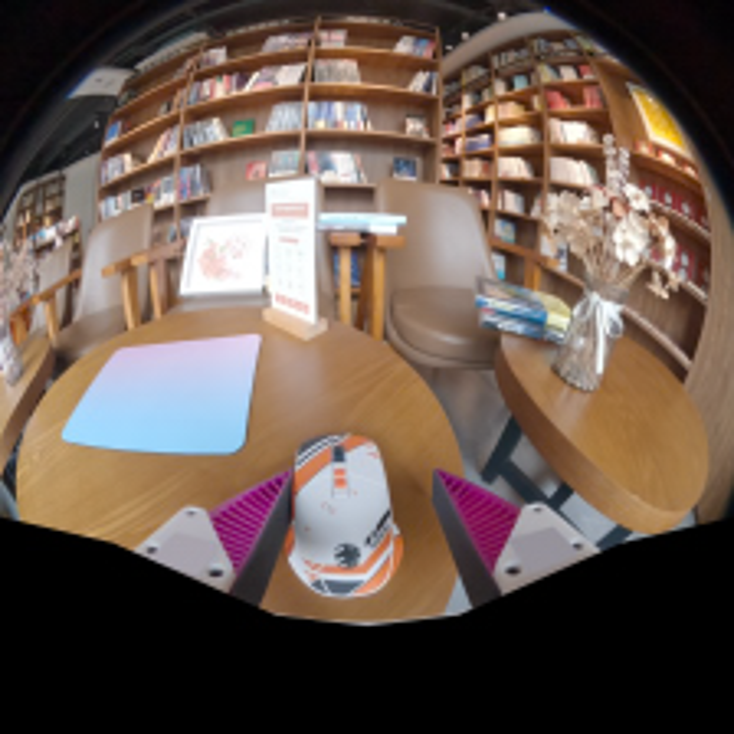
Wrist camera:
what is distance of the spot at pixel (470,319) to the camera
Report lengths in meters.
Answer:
0.732m
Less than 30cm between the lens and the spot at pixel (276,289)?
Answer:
nope
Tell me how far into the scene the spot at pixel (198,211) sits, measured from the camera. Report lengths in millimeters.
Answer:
1597mm
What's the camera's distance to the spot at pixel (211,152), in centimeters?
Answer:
132.0cm
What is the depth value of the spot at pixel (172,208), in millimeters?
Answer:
1497mm
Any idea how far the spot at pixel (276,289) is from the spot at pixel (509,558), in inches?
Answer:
16.6in
